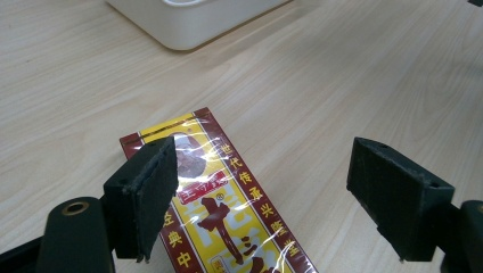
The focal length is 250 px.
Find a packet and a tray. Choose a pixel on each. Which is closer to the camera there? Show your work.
Packet: at (228, 199), depth ≈ 13.4 cm
Tray: at (188, 23), depth ≈ 20.5 cm
Depths: 13.4 < 20.5
Closer: packet
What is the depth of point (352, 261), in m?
0.15
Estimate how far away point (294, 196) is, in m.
0.17
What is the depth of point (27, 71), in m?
0.20
